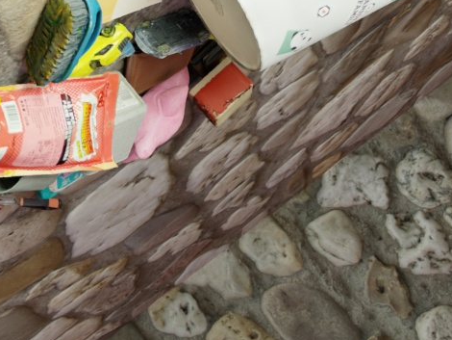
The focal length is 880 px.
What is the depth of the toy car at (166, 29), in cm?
119.9
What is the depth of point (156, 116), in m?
1.318
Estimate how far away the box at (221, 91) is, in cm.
140.0
